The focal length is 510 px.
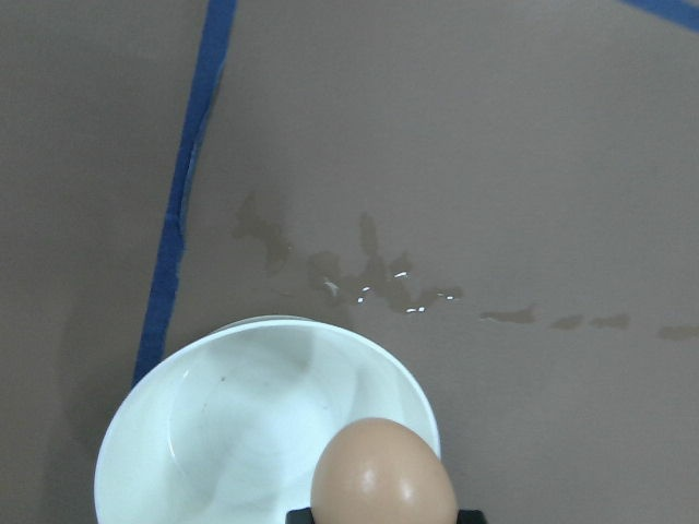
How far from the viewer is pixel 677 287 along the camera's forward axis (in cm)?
25.6

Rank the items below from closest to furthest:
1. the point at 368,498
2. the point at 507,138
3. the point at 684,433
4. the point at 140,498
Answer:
1. the point at 368,498
2. the point at 140,498
3. the point at 507,138
4. the point at 684,433

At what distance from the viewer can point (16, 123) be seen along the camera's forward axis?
0.613 feet

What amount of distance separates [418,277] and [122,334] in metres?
0.13

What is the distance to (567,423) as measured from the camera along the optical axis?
10.18 inches

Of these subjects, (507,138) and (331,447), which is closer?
(331,447)

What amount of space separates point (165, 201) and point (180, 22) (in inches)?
2.66

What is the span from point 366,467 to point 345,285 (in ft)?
0.29

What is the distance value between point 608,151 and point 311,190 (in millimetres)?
139

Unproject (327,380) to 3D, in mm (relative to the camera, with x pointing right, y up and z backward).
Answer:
(-10, -51, -225)

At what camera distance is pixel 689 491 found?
0.28 metres

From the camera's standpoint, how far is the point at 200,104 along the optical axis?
197mm

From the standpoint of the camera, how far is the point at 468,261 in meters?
0.23

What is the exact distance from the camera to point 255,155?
0.673 ft

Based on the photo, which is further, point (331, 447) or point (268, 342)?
point (268, 342)

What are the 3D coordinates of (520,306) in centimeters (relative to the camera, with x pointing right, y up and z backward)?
(8.1, -2.0, -24.1)

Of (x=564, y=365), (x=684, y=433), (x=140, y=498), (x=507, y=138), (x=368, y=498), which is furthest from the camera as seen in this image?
(x=684, y=433)

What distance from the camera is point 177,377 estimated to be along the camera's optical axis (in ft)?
0.70

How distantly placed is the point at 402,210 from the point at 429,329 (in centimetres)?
5.7

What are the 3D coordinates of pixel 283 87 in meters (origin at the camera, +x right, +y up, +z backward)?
(-0.026, 0.070, -0.202)

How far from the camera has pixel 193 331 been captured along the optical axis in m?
0.21

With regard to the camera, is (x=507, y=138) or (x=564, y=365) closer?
(x=507, y=138)
